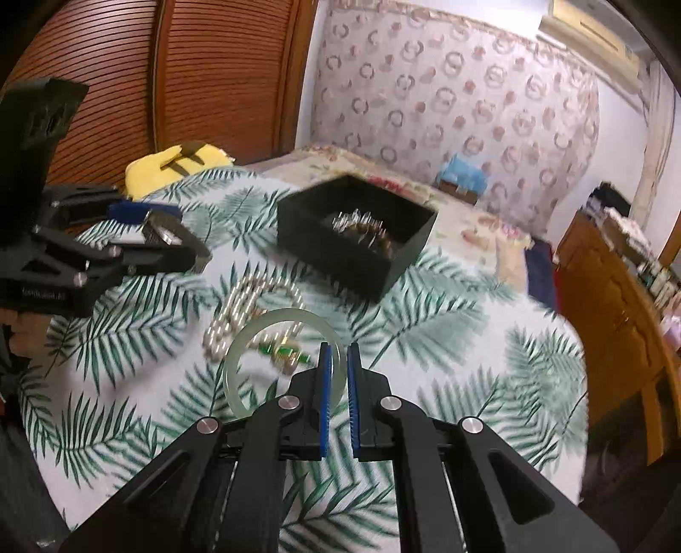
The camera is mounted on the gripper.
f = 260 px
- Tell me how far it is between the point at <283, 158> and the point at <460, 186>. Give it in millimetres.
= 1269
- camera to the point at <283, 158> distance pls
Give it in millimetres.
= 1196
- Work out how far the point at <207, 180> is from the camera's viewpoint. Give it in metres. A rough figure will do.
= 0.39
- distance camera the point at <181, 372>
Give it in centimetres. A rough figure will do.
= 16
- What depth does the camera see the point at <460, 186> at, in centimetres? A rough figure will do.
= 168
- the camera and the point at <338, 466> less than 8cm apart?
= No.
